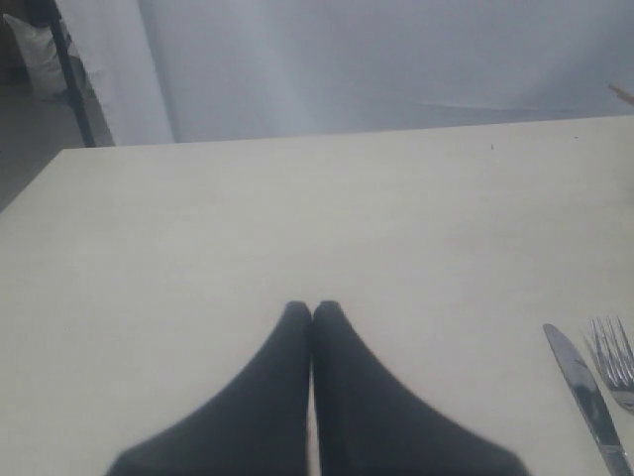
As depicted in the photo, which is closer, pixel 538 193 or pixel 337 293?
pixel 337 293

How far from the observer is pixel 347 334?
0.095 m

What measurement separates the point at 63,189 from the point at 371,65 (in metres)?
0.510

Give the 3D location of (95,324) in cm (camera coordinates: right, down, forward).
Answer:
(-17.3, 8.6, 38.7)

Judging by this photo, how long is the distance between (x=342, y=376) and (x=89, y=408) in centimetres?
30.4

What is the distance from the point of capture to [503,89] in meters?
0.904

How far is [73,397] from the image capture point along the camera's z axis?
0.331 m

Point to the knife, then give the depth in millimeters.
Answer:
(584, 398), 311 millimeters

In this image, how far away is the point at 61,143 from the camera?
206.2 cm

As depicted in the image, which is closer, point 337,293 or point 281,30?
point 337,293

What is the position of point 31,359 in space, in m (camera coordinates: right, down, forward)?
(-0.207, 0.105, 0.360)

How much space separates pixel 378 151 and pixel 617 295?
0.318m

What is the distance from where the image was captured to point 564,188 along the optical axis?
525 millimetres

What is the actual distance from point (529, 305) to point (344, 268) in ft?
0.495

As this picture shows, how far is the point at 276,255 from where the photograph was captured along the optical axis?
1.477ft

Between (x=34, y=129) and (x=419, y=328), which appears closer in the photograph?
(x=419, y=328)

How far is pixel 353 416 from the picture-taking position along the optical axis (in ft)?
0.219

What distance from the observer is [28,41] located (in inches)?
92.92
